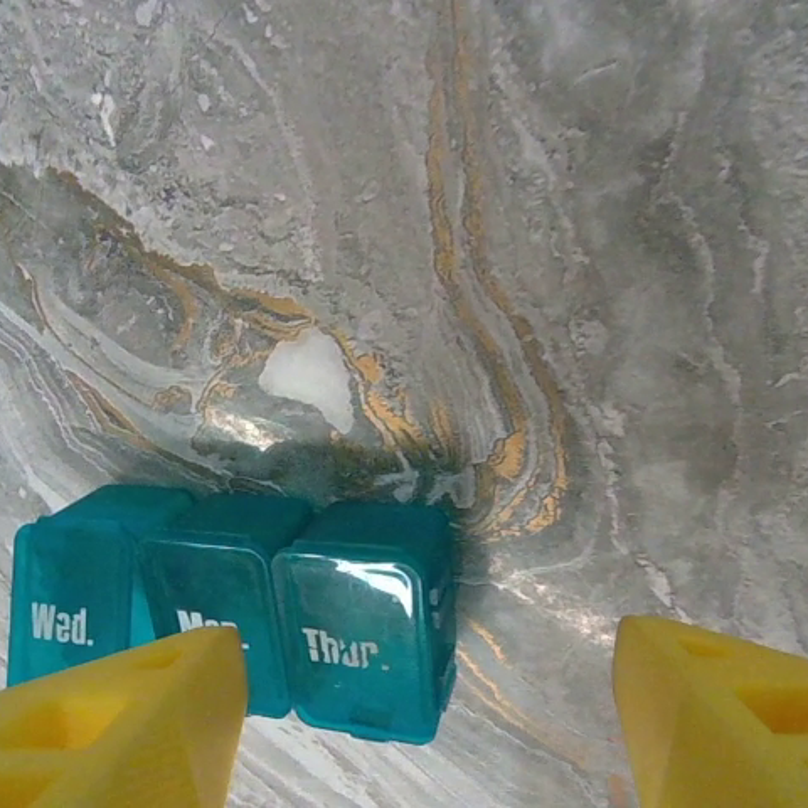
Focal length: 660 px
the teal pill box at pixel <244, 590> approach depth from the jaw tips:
0.026m
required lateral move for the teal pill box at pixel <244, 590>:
left
